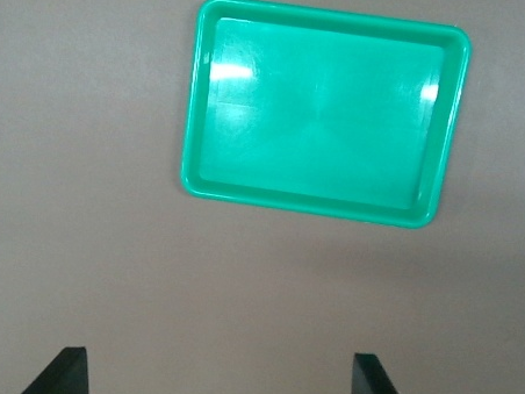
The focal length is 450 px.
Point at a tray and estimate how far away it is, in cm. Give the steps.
Position in the image: (323, 109)
Edges: (190, 95), (454, 130)
Span in pixels = √((454 − 190)² + (130 − 95)²) = 266 px
Physical span ≈ 33.6 cm
Distance = focal length × physical span / span in pixels = 450 × 33.6 / 266 = 56.8 cm
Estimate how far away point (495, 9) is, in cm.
55.1
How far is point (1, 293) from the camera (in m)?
0.664
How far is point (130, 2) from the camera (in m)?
0.575
